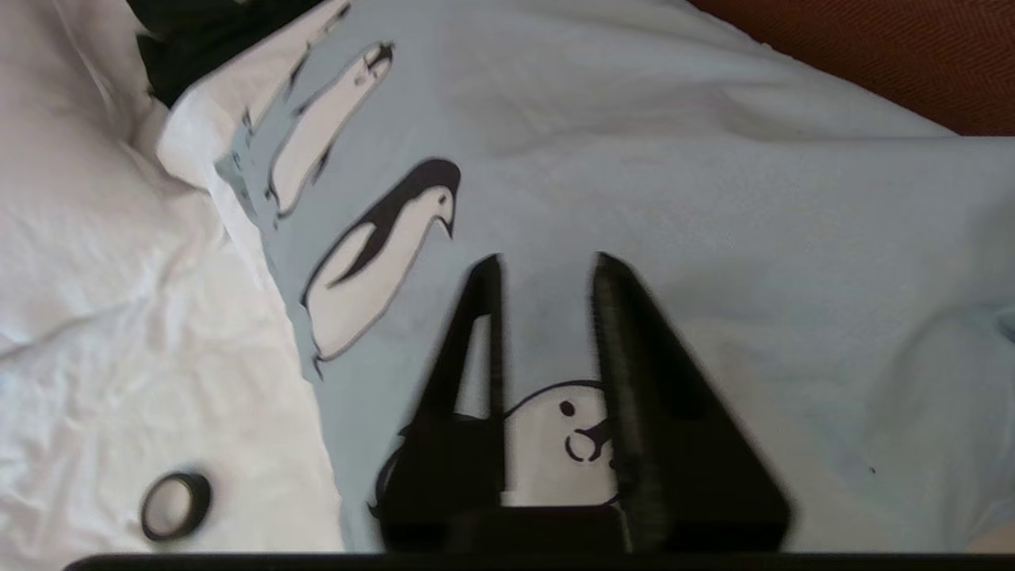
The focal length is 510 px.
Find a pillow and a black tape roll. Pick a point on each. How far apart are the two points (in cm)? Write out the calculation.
Pillow: at (111, 228), depth ≈ 57.8 cm
Black tape roll: at (195, 482), depth ≈ 43.9 cm
Offset in the image plane ≈ 29.9 cm
Depth offset = 57.8 − 43.9 = 13.9 cm
Straight-line distance = √(offset in the image plane² + depth offset²) = √(29.9² + 13.9²) = 33.0 cm
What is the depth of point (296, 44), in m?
0.58
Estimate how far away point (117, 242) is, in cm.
58.1
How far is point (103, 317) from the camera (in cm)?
58.9
